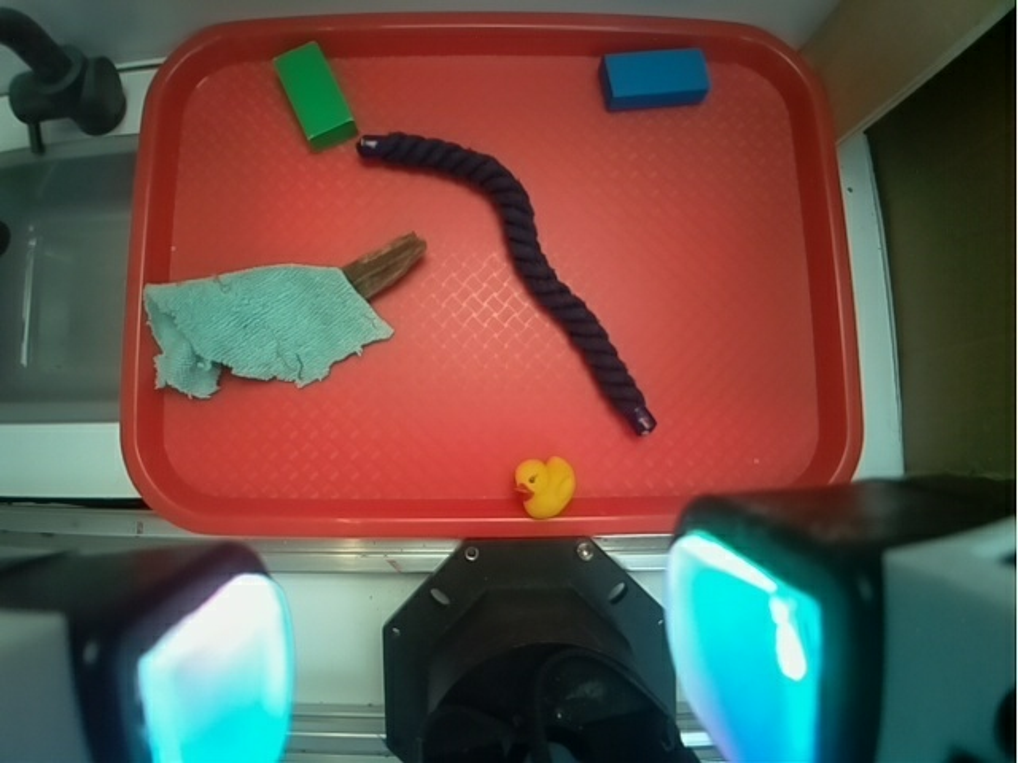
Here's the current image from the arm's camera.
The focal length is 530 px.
the green block seen at (314, 94), width
A: 1.8 cm
B: 3.2 cm
C: 1.0 cm
B
